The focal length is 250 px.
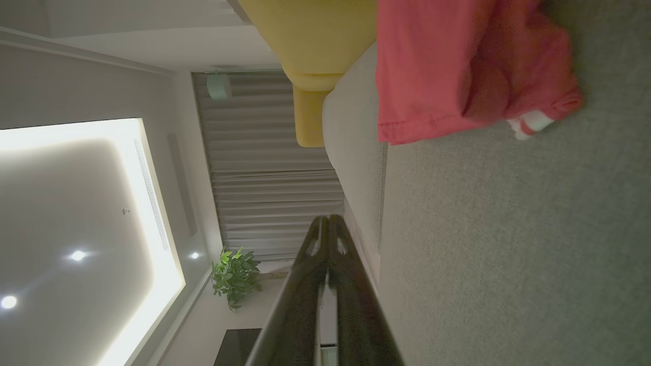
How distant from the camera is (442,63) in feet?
0.413

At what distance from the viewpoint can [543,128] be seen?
0.120 m

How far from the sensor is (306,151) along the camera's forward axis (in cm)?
378.1

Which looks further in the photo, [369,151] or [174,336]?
[174,336]

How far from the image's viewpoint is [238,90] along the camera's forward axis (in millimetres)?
3473

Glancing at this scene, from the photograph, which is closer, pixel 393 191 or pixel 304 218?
pixel 393 191

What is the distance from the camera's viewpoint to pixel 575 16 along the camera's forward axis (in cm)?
10.0

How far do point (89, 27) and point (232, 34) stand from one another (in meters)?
0.891

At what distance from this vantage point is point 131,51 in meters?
2.035

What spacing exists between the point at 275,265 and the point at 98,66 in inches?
133.70

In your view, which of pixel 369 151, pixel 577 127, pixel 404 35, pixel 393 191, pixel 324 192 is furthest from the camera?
pixel 324 192

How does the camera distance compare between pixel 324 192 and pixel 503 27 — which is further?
pixel 324 192

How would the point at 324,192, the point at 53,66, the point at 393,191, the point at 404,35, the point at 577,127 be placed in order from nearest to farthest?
the point at 577,127 → the point at 404,35 → the point at 393,191 → the point at 53,66 → the point at 324,192

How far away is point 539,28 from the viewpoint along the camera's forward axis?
0.101 m

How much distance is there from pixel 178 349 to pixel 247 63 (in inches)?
134.02

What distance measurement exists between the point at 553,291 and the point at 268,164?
3907 millimetres

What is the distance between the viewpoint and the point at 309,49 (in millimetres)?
832

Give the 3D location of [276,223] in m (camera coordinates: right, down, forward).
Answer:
(-0.823, 0.350, 4.201)

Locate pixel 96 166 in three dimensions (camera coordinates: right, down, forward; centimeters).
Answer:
(-205.2, -32.3, 217.7)

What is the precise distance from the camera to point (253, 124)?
3.627 m

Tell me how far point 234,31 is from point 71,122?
154.0cm

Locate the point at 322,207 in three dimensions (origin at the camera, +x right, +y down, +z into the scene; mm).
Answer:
(-55, 67, 4111)

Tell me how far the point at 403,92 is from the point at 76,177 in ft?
9.077
